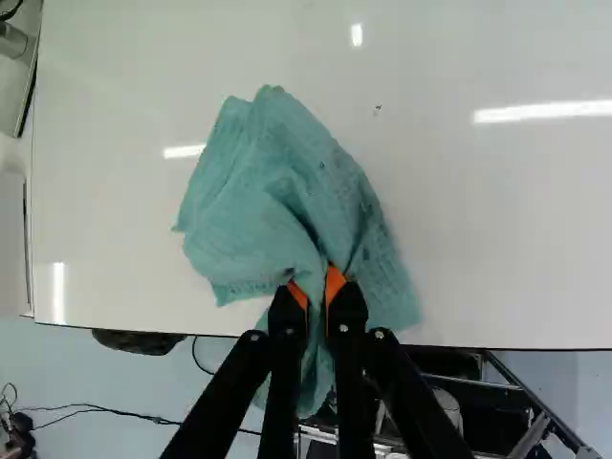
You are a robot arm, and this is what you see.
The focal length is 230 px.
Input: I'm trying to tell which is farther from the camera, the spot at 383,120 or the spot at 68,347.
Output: the spot at 68,347
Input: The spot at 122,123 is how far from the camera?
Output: around 26.3 centimetres
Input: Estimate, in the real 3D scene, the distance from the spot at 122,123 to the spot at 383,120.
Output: around 29.4 centimetres
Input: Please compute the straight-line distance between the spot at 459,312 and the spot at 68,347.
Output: around 217.2 centimetres
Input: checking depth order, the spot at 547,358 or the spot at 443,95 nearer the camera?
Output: the spot at 443,95
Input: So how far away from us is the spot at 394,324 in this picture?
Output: around 17.8 centimetres
